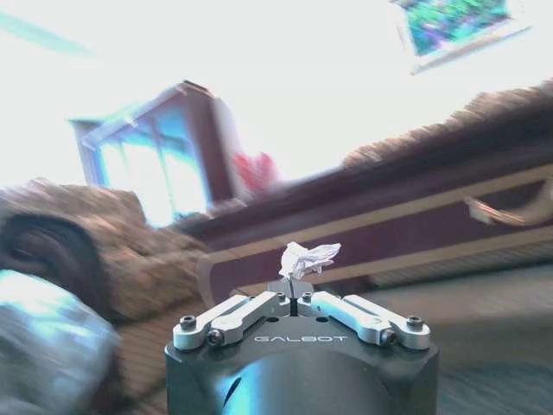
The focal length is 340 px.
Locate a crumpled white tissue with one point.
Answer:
(308, 258)

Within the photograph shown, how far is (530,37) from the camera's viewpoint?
1.944 metres

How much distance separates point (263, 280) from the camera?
2.396ft
